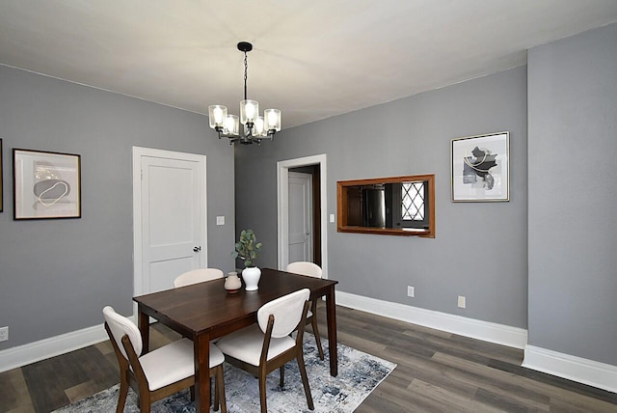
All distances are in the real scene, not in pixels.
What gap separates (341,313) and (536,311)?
79.9 inches

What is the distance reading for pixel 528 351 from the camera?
248cm

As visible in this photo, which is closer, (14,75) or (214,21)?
(214,21)

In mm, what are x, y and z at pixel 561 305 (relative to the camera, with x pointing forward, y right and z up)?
(2350, 1960, -765)

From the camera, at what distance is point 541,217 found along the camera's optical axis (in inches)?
95.6

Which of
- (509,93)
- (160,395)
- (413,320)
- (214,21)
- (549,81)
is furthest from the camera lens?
(413,320)

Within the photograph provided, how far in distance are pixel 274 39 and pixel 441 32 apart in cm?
122

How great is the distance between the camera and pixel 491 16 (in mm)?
2037

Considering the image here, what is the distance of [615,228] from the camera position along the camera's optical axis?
2156 mm

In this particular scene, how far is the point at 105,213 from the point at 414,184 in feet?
11.0

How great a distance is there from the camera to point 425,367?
8.29 ft

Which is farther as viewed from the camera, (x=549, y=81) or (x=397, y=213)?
(x=397, y=213)

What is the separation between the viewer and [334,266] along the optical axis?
4.22 metres

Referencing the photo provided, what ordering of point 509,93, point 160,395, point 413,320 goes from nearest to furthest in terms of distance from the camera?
1. point 160,395
2. point 509,93
3. point 413,320

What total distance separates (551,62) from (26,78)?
14.6 ft

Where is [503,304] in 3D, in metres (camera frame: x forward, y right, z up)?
(2.90, 1.86, -0.93)

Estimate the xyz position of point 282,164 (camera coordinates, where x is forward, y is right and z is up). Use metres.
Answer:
(4.78, -0.40, 0.66)

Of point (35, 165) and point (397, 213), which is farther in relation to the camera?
point (397, 213)

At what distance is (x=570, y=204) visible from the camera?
2309 mm

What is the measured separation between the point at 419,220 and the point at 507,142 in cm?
113

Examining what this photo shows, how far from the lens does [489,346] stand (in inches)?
113

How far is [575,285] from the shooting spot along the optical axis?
7.52 feet

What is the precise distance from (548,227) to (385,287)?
71.6 inches
